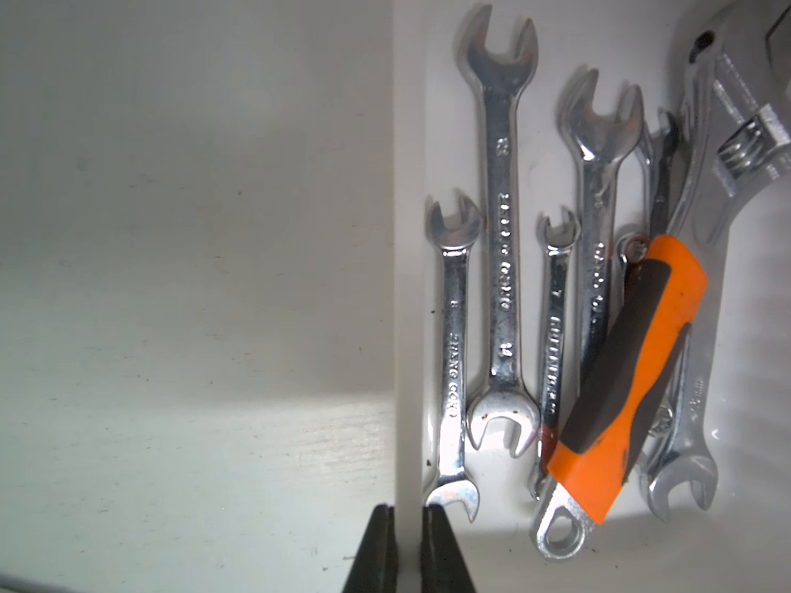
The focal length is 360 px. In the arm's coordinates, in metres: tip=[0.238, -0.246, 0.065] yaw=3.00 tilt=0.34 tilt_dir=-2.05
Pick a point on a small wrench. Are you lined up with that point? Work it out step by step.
Small wrench: pixel (556, 248)
Where the gripper would land: (415, 520)
Error right in the picture ≈ 0.062 m
Error up in the picture ≈ 0.067 m
Picture right, in the arm's axes = (cos(yaw), sin(yaw)) = (cos(3.00), sin(3.00)) = (-0.990, 0.141)
Picture up, in the arm's axes = (-sin(yaw), cos(yaw)) = (-0.141, -0.990)
Move = error right × picture right + error up × picture up = 0.062 × (-0.990, 0.141) + 0.067 × (-0.141, -0.990) = (-0.071, -0.058) m
Goal = tip + move = (0.238, -0.246) + (-0.071, -0.058) = (0.167, -0.304) m
Distance to move = √((-0.071)² + (-0.058)²) = 0.092 m
Lined up (within 0.02 m)? 0.092 ≥ 0.02, so no
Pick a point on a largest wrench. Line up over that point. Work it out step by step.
Largest wrench: pixel (749, 139)
Where the gripper would land: (415, 520)
Error right in the picture ≈ 0.131 m
Error up in the picture ≈ 0.104 m
Picture right, in the arm's axes = (cos(yaw), sin(yaw)) = (cos(3.00), sin(3.00)) = (-0.990, 0.141)
Picture up, in the arm's axes = (-sin(yaw), cos(yaw)) = (-0.141, -0.990)
Move = error right × picture right + error up × picture up = 0.131 × (-0.990, 0.141) + 0.104 × (-0.141, -0.990) = (-0.144, -0.084) m
Goal = tip + move = (0.238, -0.246) + (-0.144, -0.084) = (0.094, -0.330) m
Distance to move = √((-0.144)² + (-0.084)²) = 0.167 m
Lined up already (within 0.02 m)? 0.167 ≥ 0.02, so no
